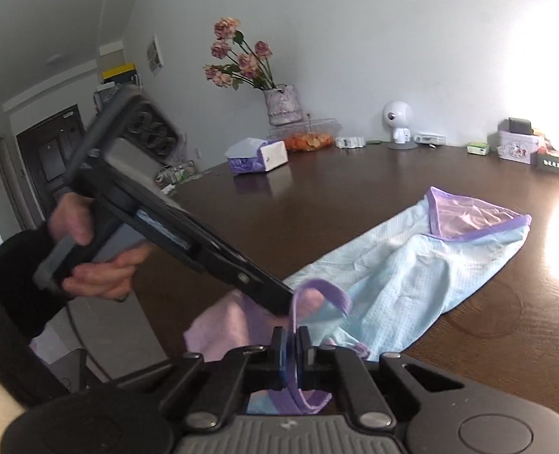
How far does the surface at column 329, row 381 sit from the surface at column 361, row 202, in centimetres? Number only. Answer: 38.2
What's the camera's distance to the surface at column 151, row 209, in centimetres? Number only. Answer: 16.2
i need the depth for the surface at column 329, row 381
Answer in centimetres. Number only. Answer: 8.4
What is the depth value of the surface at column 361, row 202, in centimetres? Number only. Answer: 44.0
